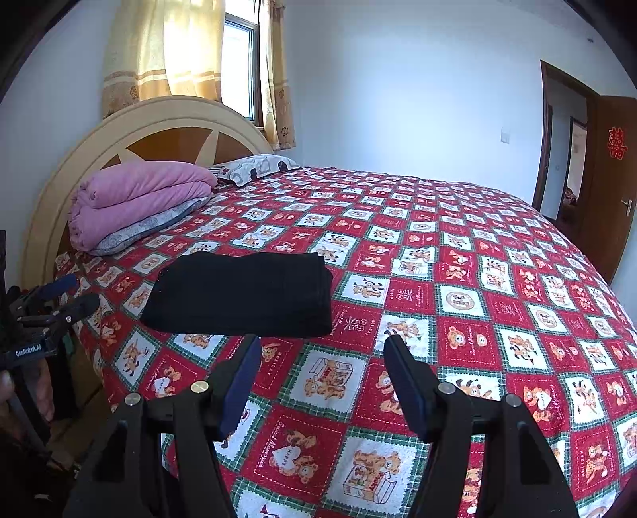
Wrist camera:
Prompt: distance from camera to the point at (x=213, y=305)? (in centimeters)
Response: 33.5 centimetres

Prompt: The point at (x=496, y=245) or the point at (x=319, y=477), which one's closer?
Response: The point at (x=319, y=477)

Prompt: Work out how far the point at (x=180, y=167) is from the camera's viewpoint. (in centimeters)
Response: 69.0 centimetres

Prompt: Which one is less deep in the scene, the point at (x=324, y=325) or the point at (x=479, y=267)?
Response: The point at (x=324, y=325)

